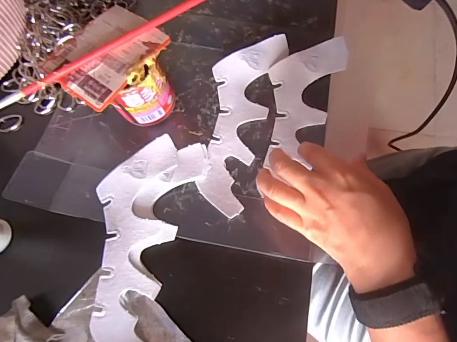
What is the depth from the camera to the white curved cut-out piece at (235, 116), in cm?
34.4
